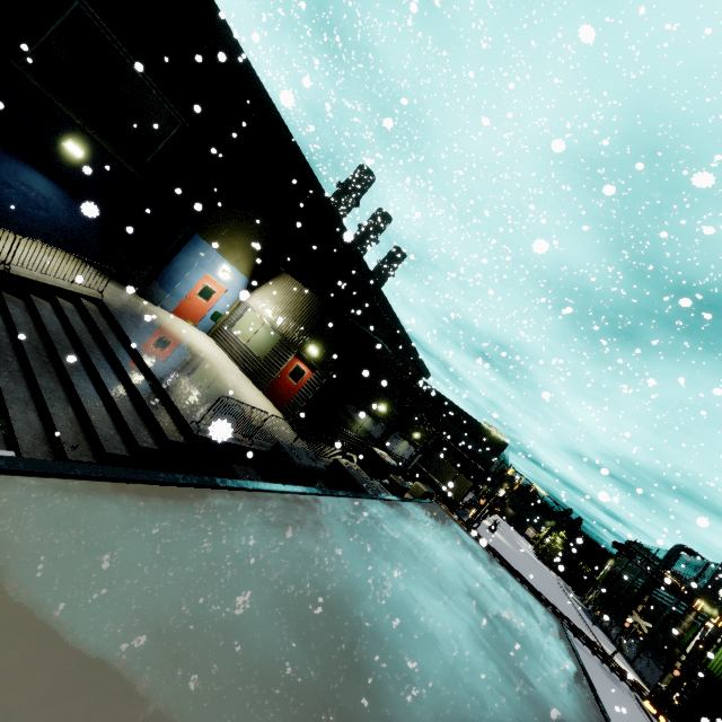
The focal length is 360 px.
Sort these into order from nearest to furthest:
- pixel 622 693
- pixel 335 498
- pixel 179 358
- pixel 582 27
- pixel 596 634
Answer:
pixel 335 498
pixel 582 27
pixel 179 358
pixel 622 693
pixel 596 634

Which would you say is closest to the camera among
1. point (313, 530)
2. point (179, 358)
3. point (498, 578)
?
point (313, 530)

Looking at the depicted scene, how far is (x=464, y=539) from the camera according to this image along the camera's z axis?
5.92m

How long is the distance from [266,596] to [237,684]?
39 cm

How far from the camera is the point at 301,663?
1234mm

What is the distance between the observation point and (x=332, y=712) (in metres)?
1.16

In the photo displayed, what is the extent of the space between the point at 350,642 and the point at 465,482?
146 feet

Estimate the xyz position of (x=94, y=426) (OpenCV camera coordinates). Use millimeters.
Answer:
(-5194, 1285, 7027)

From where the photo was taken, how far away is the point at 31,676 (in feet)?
2.34

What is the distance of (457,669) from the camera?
2000mm

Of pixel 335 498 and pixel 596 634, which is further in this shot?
pixel 596 634

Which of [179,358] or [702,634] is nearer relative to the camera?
[179,358]

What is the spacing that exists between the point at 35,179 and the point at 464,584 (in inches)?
619

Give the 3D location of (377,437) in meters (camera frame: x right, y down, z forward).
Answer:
(0.95, 4.43, 21.00)

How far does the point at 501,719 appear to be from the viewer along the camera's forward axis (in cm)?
189

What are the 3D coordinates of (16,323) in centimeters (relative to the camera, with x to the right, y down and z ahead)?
(-826, -91, 865)

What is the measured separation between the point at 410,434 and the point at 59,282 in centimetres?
2004

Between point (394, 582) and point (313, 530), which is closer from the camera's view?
point (313, 530)

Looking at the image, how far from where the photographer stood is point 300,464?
10.1 metres

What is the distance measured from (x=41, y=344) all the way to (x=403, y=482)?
17594mm

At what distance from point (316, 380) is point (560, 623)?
1135cm

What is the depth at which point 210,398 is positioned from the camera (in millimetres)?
10656

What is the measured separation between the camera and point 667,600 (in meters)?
43.8
